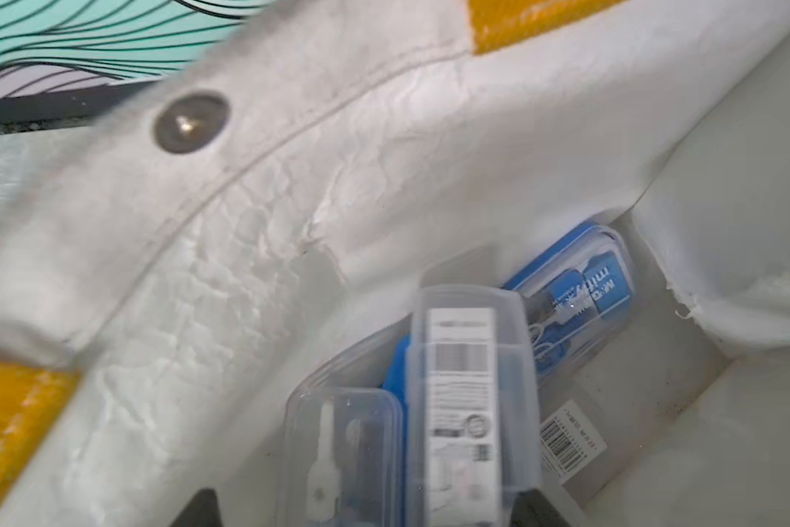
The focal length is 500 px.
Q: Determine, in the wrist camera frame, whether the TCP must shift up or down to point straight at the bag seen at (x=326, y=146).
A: Up.
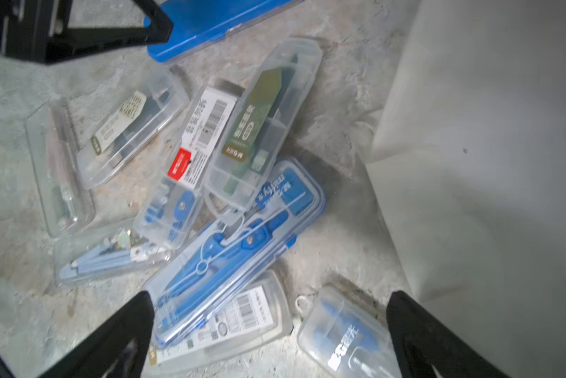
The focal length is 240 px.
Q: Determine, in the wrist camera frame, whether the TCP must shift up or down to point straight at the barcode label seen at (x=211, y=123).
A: Up.
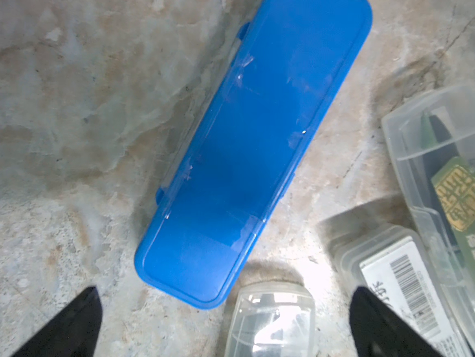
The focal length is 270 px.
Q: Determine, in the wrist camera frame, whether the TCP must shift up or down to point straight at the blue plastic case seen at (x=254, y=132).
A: Up.
